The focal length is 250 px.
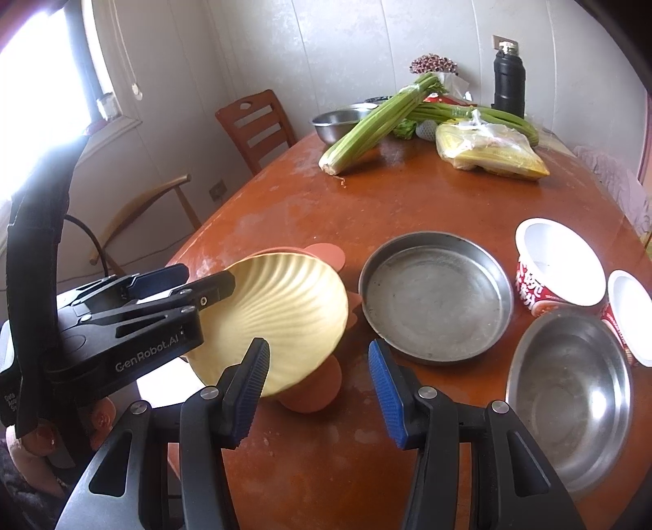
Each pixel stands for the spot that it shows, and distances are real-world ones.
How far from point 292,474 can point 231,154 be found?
4.666 feet

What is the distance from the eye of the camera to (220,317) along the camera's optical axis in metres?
0.221

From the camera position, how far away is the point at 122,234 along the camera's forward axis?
71.7 centimetres

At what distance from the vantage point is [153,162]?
0.789 metres

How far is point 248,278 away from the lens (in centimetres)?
24.9

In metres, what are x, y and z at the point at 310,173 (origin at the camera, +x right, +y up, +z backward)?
(-0.020, 0.192, -0.431)

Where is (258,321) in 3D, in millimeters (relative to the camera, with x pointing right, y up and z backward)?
(-55, -38, -215)

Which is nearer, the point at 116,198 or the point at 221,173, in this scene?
the point at 116,198

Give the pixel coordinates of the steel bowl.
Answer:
(571, 391)

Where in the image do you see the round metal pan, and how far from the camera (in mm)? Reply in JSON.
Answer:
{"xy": [436, 295], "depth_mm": 211}

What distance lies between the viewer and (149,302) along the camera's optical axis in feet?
0.358

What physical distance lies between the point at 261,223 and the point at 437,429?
0.338 m

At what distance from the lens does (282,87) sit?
3.284 ft

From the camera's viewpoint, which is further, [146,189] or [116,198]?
[146,189]

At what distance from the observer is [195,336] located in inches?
4.15

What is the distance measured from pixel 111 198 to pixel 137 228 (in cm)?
17.0

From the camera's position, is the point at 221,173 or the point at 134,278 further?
the point at 221,173

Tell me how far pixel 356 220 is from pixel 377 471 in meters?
0.270

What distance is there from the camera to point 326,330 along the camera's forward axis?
180 millimetres
